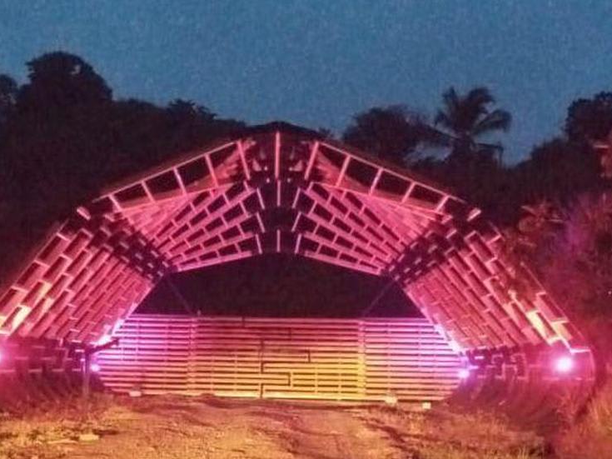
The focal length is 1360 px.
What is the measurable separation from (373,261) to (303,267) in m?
8.33

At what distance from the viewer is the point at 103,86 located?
5581 centimetres

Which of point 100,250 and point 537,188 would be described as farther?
point 537,188

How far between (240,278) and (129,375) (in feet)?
20.6

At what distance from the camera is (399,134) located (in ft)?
168

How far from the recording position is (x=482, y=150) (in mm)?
56601

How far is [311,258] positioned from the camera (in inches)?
1351

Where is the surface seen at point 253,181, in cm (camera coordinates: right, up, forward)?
(-78, 72, 2027)

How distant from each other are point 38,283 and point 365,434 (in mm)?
5511

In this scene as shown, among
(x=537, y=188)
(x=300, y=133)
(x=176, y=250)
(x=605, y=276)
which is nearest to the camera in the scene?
(x=605, y=276)

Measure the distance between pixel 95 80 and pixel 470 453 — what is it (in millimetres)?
42837

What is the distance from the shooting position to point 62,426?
59.0 ft

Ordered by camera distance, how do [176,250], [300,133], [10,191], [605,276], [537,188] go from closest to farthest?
[605,276] → [300,133] → [176,250] → [537,188] → [10,191]

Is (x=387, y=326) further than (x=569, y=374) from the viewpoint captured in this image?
Yes

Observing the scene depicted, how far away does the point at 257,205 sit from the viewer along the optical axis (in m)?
24.8

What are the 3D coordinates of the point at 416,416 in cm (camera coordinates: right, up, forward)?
(180, -305, 2214)

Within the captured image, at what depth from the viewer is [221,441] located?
54.1ft

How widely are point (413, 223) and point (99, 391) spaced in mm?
8860

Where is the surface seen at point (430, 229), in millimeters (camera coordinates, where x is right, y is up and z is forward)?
(1985, 0, 21633)

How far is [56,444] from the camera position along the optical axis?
1560cm

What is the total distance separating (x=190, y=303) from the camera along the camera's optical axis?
35.3 meters

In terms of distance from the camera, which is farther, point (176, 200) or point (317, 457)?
point (176, 200)

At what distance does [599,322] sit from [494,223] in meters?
2.95
